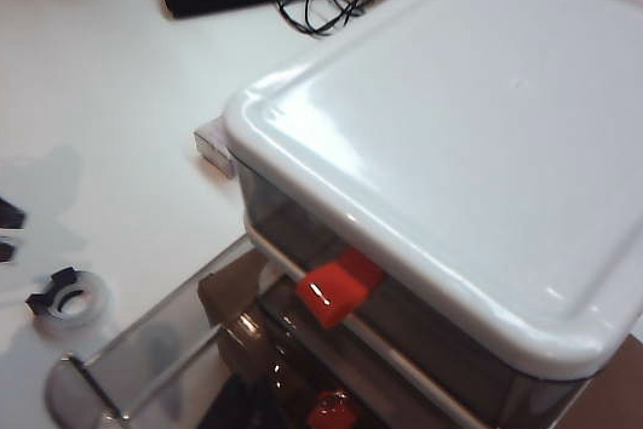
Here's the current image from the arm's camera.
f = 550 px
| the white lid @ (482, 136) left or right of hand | right |
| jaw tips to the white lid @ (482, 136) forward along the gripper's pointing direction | 3.6 inches |
